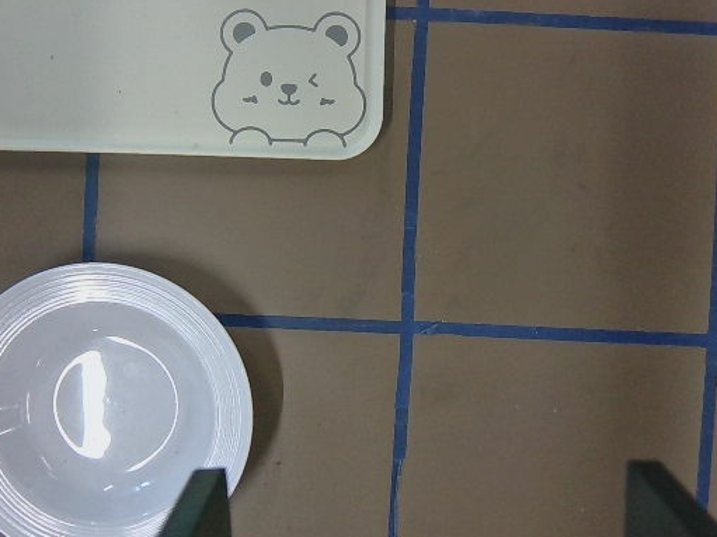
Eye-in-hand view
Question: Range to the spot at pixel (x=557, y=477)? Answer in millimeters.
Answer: 512 mm.

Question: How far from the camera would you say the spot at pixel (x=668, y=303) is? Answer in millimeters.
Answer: 501 mm.

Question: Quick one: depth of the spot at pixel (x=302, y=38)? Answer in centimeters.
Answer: 49.0 cm.

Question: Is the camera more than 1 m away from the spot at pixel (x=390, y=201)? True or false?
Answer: False.

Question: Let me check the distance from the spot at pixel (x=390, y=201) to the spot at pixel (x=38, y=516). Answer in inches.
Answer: 13.8 in.

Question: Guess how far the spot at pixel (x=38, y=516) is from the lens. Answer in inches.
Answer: 19.4 in.

